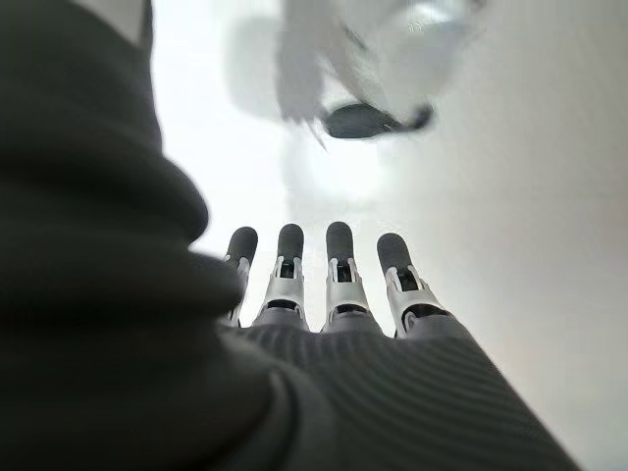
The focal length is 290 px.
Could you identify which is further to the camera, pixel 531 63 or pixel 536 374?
pixel 536 374

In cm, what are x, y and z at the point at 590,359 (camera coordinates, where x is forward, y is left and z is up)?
(50.8, -54.5, -22.0)

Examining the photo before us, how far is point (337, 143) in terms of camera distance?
476mm

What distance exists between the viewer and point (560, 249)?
45.9cm

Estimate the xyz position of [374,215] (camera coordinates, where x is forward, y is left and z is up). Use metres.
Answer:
(0.502, -0.150, 0.039)

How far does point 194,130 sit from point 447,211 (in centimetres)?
44.4

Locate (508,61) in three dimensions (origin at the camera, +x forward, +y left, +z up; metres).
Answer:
(0.388, -0.299, 0.239)

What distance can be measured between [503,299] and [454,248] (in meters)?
0.128

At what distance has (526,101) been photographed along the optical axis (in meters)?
0.400

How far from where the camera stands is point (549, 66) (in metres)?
0.380

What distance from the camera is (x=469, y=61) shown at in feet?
1.308

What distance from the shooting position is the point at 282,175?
509 mm

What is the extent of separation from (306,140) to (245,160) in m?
0.111

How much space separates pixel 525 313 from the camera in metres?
0.502

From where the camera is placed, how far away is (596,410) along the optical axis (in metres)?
0.535

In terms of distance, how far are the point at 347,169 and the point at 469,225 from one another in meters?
0.219

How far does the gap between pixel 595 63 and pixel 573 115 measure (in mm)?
67

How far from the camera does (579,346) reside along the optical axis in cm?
50.4
